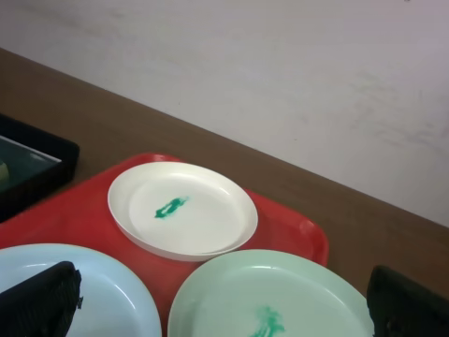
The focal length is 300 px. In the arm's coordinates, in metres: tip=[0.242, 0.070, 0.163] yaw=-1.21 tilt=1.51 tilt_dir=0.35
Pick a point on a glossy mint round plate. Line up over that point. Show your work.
Glossy mint round plate: at (258, 293)
Spot straight below the gripper: below the picture
Offset right in the picture ≈ 0.079 m
Offset up in the picture ≈ 0.142 m
Picture right, in the arm's axes = (cos(yaw), sin(yaw)) = (cos(-1.21), sin(-1.21)) = (0.353, -0.936)
Picture up, in the arm's axes = (-sin(yaw), cos(yaw)) = (0.936, 0.353)
Move = offset right × picture right + offset up × picture up = 0.079 × (0.353, -0.936) + 0.142 × (0.936, 0.353) = (0.161, -0.024) m
Goal = tip + move = (0.242, 0.070) + (0.161, -0.024) = (0.403, 0.046) m
Distance to move = √(0.161² + (-0.024)²) = 0.163 m
Already lined up (within 0.02 m)? 0.163 ≥ 0.02, so no
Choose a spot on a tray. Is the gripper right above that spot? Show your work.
Tray: at (71, 220)
Spot straight below the gripper: below the picture
Offset right in the picture ≈ -0.130 m
Offset up in the picture ≈ 0.200 m
Picture right, in the arm's axes = (cos(yaw), sin(yaw)) = (cos(-1.21), sin(-1.21)) = (0.353, -0.936)
Picture up, in the arm's axes = (-sin(yaw), cos(yaw)) = (0.936, 0.353)
Move = offset right × picture right + offset up × picture up = -0.130 × (0.353, -0.936) + 0.200 × (0.936, 0.353) = (0.141, 0.192) m
Goal = tip + move = (0.242, 0.070) + (0.141, 0.192) = (0.383, 0.262) m
Distance to move = √(0.141² + 0.192²) = 0.238 m
Lined up (within 0.02 m)? 0.238 ≥ 0.02, so no
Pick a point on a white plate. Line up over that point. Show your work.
White plate: at (183, 211)
Spot straight below the gripper: below the picture
Offset right in the picture ≈ -0.010 m
Offset up in the picture ≈ 0.257 m
Picture right, in the arm's axes = (cos(yaw), sin(yaw)) = (cos(-1.21), sin(-1.21)) = (0.353, -0.936)
Picture up, in the arm's axes = (-sin(yaw), cos(yaw)) = (0.936, 0.353)
Move = offset right × picture right + offset up × picture up = -0.010 × (0.353, -0.936) + 0.257 × (0.936, 0.353) = (0.237, 0.100) m
Goal = tip + move = (0.242, 0.070) + (0.237, 0.100) = (0.479, 0.170) m
Distance to move = √(0.237² + 0.100²) = 0.257 m
Already lined up (within 0.02 m)? 0.257 ≥ 0.02, so no
